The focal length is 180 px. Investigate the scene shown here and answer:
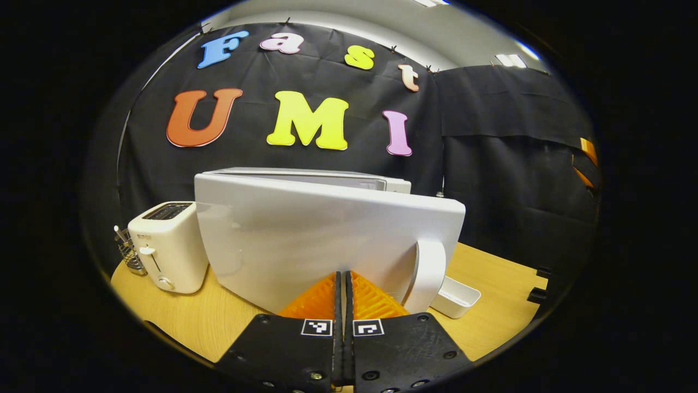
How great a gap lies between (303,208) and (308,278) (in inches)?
3.17

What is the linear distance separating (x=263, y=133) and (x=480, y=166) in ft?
3.741

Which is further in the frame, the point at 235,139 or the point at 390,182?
the point at 235,139

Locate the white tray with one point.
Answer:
(455,298)

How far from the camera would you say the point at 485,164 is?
0.771m

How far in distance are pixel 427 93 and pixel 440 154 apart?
51.3 cm

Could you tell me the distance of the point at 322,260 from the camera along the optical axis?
141 mm

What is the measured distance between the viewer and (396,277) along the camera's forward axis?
5.33 inches

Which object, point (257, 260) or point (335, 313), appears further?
point (257, 260)

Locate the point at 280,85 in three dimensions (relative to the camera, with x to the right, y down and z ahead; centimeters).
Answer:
(-28.3, -54.4, 55.1)

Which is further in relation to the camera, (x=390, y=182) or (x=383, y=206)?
(x=390, y=182)

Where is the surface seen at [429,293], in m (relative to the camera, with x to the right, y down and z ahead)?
(0.062, 0.081, 0.102)

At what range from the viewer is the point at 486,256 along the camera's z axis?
0.447 metres

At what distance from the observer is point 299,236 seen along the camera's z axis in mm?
139

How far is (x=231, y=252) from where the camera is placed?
16.2 cm

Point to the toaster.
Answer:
[166,245]

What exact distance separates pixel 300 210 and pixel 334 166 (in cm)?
60.4

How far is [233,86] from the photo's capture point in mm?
447

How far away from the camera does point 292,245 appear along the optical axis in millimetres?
143
